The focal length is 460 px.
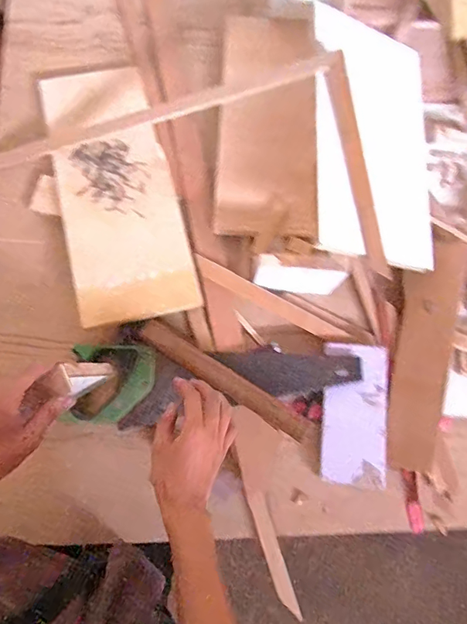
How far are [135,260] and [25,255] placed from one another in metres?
0.172

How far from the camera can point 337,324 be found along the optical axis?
69.6cm

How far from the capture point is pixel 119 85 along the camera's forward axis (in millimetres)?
766

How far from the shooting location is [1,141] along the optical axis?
75.2 centimetres

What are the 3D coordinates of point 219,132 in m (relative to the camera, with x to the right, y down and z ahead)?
(-0.023, -0.287, 0.745)

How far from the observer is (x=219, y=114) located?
2.410ft

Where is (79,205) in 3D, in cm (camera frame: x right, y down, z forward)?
(-23.4, -16.1, 70.2)

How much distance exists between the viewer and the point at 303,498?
660 mm

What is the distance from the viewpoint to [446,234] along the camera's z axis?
706 mm

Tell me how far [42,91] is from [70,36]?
115mm

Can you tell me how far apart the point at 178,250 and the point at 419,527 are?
530 mm

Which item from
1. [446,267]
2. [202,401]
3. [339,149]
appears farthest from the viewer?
[446,267]

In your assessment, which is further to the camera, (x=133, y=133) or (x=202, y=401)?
(x=133, y=133)

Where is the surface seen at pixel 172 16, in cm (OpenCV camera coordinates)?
(-10.7, -51.8, 81.5)

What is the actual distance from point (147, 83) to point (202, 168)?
0.593 feet

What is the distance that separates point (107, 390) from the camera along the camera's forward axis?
0.667 meters

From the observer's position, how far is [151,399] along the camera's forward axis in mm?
677

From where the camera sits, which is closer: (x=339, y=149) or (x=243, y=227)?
(x=339, y=149)

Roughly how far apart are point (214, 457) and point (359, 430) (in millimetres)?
238

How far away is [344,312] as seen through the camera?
2.338 ft

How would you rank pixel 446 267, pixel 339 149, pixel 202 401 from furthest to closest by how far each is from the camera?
pixel 446 267 > pixel 339 149 > pixel 202 401

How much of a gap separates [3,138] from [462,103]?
755mm

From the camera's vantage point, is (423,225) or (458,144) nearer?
(423,225)
